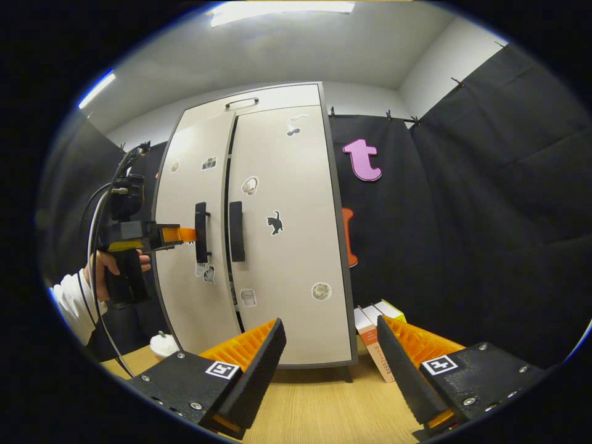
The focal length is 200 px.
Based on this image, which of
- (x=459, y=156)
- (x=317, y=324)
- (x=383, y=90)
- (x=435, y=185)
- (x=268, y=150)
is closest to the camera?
(x=317, y=324)

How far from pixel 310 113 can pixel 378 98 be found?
186.9cm

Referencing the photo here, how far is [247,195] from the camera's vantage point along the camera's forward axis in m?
0.506

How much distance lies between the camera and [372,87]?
1730mm

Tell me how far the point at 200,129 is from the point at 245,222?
1.465 feet

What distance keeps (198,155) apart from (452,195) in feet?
3.778

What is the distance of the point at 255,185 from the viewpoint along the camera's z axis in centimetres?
50.8

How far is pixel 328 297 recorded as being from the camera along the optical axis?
44.5cm

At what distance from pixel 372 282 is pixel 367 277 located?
3.7 cm

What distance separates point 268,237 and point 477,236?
0.899m

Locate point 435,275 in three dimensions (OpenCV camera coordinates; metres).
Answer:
(0.727, 0.328, 0.818)

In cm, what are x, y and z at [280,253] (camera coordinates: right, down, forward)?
(-3.8, 8.7, 47.2)

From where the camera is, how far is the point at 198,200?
520mm

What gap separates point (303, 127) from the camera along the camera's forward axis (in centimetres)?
53.0

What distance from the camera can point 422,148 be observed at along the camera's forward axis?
3.246 ft

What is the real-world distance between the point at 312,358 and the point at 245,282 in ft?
0.996

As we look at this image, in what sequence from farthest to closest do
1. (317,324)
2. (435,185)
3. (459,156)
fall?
(435,185), (459,156), (317,324)

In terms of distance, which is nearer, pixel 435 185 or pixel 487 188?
pixel 487 188

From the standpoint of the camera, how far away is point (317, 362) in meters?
0.415

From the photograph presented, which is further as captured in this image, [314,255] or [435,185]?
[435,185]

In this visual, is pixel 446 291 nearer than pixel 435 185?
Yes

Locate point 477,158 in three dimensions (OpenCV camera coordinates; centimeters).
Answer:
(83.6, -35.9, 58.7)

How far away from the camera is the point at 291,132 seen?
0.530m
